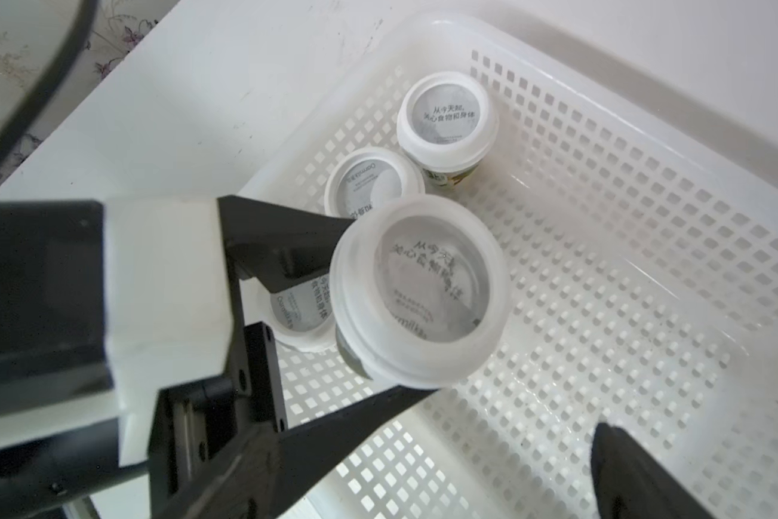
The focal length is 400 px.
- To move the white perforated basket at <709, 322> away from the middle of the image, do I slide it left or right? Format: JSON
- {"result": "right"}
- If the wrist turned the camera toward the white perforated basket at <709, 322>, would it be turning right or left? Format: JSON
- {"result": "right"}
